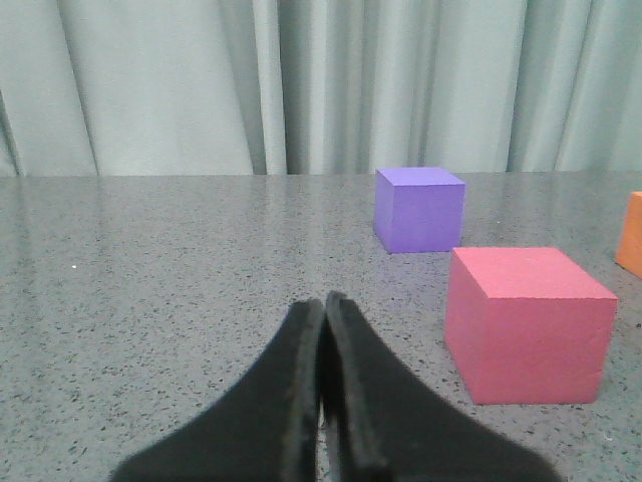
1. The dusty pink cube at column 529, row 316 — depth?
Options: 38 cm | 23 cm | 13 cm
23 cm
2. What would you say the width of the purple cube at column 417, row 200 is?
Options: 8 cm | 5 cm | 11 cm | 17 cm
8 cm
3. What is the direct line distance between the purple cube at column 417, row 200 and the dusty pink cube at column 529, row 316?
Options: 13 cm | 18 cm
18 cm
